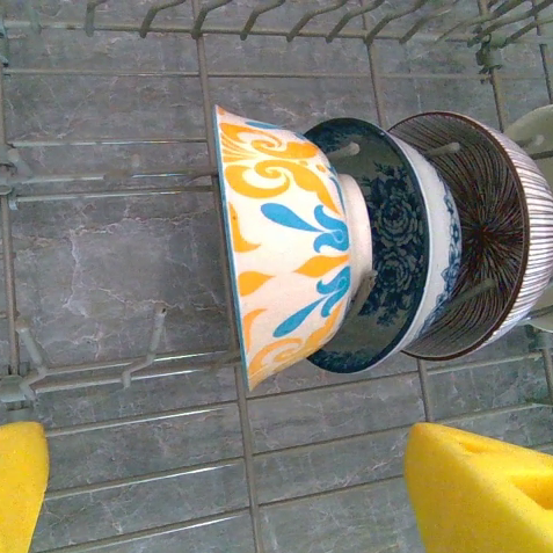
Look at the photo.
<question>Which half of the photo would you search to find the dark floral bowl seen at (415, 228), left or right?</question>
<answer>right</answer>
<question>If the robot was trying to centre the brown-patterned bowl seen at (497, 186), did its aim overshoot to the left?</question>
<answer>yes</answer>
